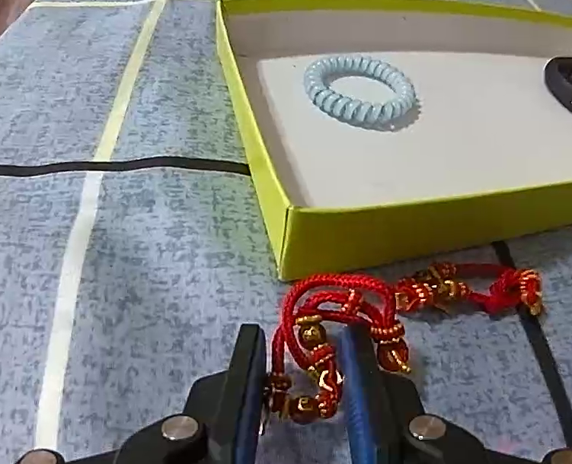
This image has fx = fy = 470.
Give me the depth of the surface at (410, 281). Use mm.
Maybe 148 mm.
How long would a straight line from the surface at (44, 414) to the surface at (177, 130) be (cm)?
Roughly 12.6 cm.
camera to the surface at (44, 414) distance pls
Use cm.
That's 11.4 cm.
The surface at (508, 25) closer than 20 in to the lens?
Yes.
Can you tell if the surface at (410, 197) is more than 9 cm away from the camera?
Yes.
